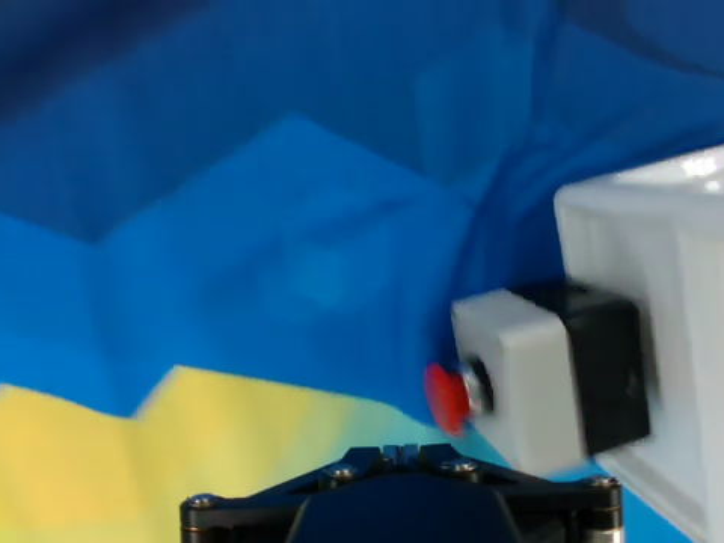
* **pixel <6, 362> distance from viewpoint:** 0.34 m.
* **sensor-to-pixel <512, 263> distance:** 0.37 m.
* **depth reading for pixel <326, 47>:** 0.34 m.
